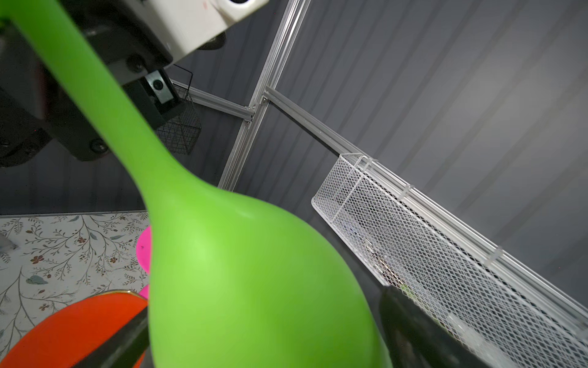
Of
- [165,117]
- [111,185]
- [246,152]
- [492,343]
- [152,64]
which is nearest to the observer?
[152,64]

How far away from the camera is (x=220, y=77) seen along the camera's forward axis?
0.617 metres

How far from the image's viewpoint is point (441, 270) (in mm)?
294

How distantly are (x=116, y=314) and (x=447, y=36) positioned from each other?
1.862 ft

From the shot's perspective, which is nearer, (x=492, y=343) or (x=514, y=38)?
(x=492, y=343)

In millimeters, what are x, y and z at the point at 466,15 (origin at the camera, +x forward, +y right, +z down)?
(350, 312, -260)

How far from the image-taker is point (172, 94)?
144mm

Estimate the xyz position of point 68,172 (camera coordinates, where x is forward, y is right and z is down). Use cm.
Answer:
(53.3, -55.5, -1.8)

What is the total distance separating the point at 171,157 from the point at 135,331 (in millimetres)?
54

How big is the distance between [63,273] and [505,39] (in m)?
0.896

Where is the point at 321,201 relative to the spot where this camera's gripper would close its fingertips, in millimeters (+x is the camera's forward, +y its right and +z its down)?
(300, 73, -10)

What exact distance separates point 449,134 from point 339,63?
0.304m

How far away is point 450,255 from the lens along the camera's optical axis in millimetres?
284

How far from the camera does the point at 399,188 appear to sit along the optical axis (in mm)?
394

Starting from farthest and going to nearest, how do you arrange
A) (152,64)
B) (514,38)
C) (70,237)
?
(70,237) → (514,38) → (152,64)

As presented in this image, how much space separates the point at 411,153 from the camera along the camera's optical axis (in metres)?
0.400

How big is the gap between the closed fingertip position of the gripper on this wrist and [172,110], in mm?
128

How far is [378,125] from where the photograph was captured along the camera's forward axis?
1.467ft

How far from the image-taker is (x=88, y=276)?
448 millimetres

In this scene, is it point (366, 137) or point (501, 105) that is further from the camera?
point (366, 137)

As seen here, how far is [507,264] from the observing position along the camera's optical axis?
0.948ft

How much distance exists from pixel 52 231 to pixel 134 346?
0.660 meters

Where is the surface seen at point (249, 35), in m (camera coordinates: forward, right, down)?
(0.598, -0.098, -0.391)

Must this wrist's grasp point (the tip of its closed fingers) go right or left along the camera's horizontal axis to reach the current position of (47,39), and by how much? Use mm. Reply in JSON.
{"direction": "left", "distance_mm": 43}

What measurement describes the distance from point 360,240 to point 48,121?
0.383 m

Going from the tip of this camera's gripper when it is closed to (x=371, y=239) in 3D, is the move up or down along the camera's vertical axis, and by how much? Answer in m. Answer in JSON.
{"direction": "down", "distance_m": 0.048}

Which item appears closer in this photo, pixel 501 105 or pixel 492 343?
pixel 492 343
